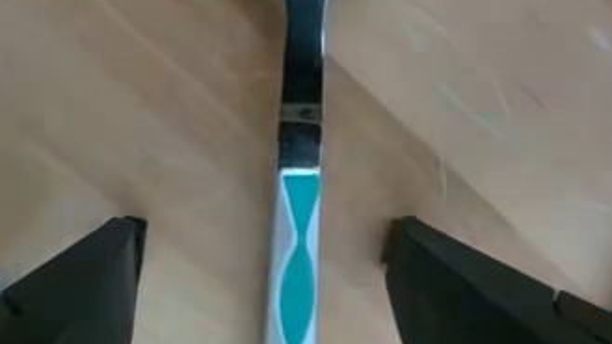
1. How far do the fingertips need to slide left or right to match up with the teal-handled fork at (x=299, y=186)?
right: 0.2 cm
